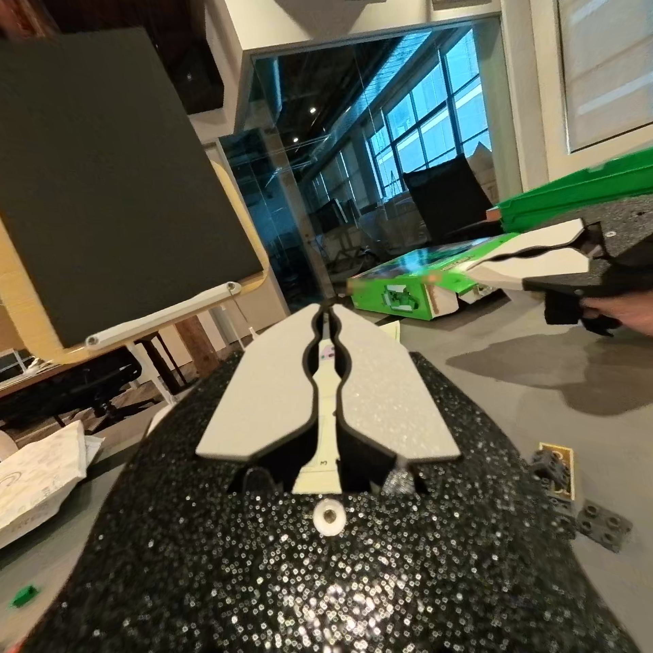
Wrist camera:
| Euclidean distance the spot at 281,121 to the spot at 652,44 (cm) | 407 |
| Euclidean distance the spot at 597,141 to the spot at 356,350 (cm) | 464 |
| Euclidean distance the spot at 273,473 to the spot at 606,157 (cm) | 461 |
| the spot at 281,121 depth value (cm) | 422 |
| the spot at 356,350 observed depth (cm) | 10 |
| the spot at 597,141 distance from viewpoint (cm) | 302 |
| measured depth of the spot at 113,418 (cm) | 212 |
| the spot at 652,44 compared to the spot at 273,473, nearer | spot at 273,473 |
